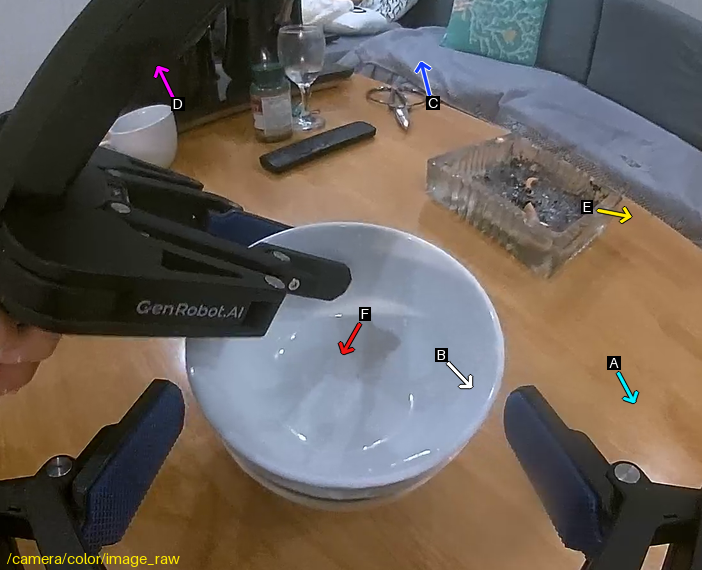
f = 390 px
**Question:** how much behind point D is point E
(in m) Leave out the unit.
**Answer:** 0.297

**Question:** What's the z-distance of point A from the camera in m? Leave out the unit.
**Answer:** 0.215

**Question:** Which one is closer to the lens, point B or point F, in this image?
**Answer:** point B

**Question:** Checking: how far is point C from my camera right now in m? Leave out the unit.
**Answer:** 1.121

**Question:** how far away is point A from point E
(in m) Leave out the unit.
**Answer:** 0.256

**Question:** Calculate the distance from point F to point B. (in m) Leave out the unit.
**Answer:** 0.063

